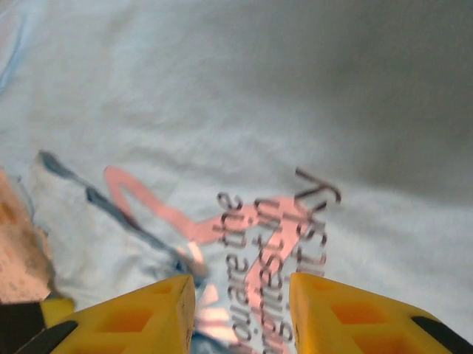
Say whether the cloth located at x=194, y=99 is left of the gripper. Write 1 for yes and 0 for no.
1
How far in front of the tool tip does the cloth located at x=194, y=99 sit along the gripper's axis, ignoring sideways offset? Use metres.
0.069 metres.
